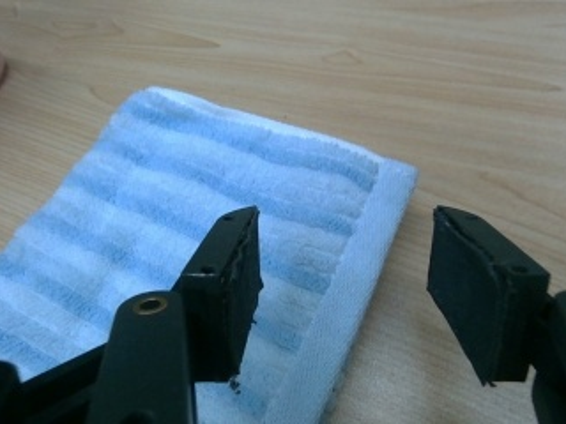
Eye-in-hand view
Estimate the camera's range to the spot at pixel column 338, row 253. Use centimetres. Return JSON.
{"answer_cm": 11.2}
which is deeper the spot at pixel column 6, row 149 or the white hem located at column 356, row 292
Return JSON.
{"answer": "spot at pixel column 6, row 149"}
